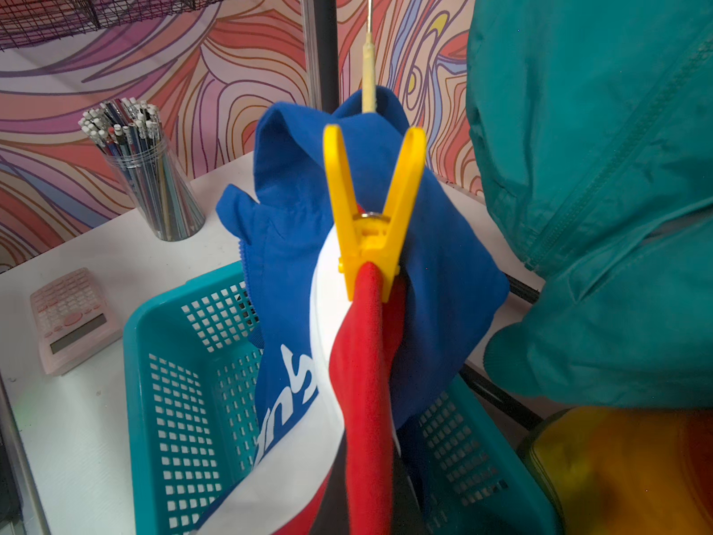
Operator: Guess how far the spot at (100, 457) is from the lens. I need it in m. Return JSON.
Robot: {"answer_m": 0.328}
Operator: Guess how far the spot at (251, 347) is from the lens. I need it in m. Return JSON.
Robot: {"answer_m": 0.387}
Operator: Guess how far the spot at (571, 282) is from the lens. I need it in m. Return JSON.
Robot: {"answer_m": 0.133}
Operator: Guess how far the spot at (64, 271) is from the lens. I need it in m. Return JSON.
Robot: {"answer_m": 0.472}
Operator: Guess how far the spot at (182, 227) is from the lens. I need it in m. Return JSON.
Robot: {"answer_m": 0.500}
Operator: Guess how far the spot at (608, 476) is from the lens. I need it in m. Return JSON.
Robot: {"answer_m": 0.156}
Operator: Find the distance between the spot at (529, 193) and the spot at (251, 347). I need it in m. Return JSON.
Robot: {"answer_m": 0.346}
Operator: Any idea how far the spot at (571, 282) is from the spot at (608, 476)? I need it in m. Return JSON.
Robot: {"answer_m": 0.108}
